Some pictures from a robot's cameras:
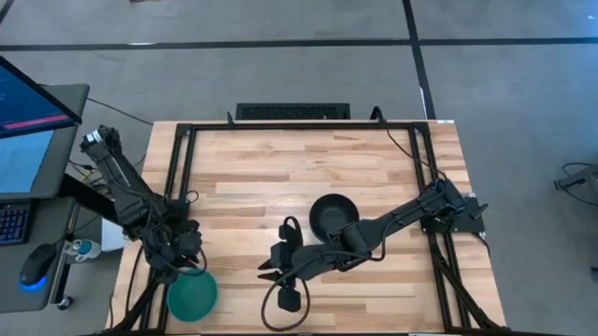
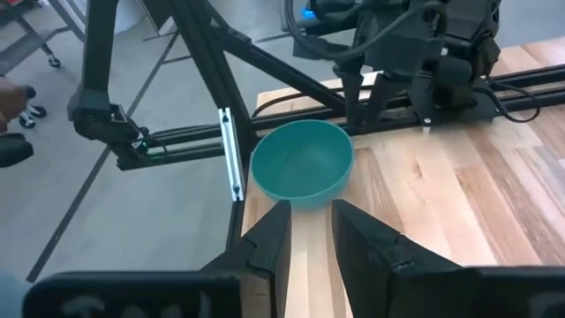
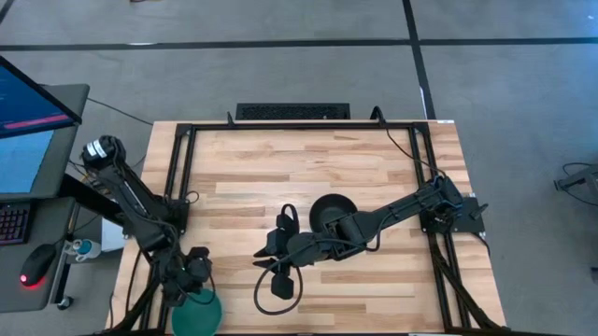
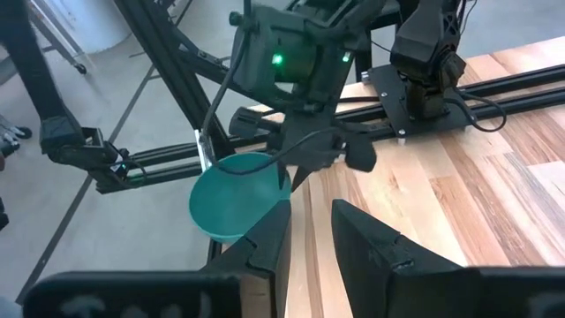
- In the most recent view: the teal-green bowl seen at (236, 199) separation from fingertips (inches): 13.4
